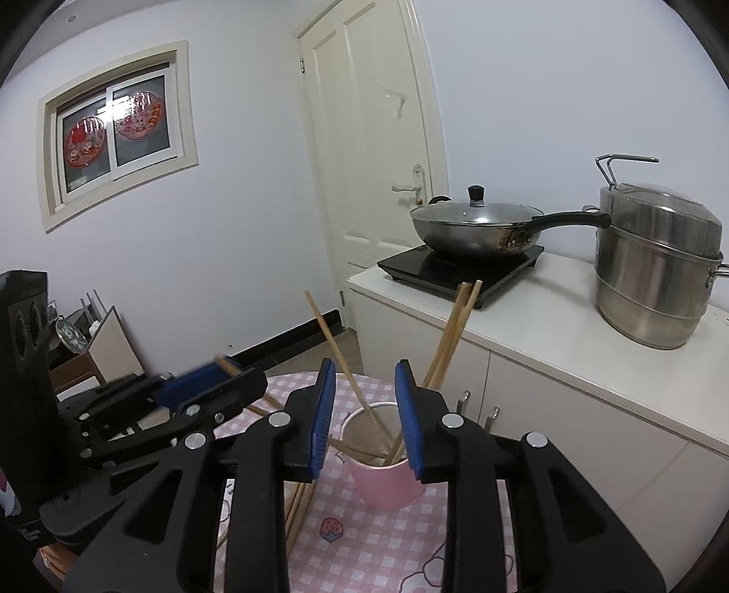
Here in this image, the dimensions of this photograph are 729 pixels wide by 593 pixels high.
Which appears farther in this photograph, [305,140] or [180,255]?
[305,140]

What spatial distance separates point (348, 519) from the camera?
24.0 cm

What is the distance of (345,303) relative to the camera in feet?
6.10

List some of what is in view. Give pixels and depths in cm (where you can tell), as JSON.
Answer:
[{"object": "white counter", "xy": [547, 338], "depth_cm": 36.8}, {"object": "tall steel steamer pot", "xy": [661, 265]}, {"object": "lidded wok", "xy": [479, 224], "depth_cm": 47.3}, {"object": "pink cup", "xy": [387, 484], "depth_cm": 21.4}]

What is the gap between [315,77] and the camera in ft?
3.95

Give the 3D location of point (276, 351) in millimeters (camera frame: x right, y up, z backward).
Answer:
(-574, -355, -1786)

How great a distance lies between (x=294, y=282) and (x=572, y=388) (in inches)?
64.72

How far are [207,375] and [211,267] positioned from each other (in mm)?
1508

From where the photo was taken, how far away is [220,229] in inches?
55.09

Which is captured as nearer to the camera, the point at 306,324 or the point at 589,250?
the point at 589,250

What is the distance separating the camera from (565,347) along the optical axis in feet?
1.11

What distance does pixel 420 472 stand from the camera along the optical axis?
0.07 metres

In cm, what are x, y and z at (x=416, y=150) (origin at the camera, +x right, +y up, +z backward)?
(19.6, 54.7, -93.9)

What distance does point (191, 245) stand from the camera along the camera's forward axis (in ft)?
4.35

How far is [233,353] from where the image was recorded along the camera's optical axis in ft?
5.36

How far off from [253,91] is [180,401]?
1752 mm

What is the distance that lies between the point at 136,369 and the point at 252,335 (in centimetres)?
77.8

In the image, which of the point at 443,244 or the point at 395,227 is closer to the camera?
the point at 443,244
